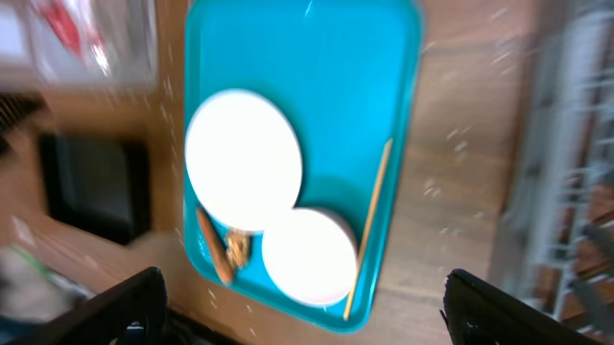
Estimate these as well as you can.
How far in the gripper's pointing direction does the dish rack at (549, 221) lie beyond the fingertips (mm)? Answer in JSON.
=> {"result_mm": 104}
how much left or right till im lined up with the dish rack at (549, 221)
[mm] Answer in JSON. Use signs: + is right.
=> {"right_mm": 164}
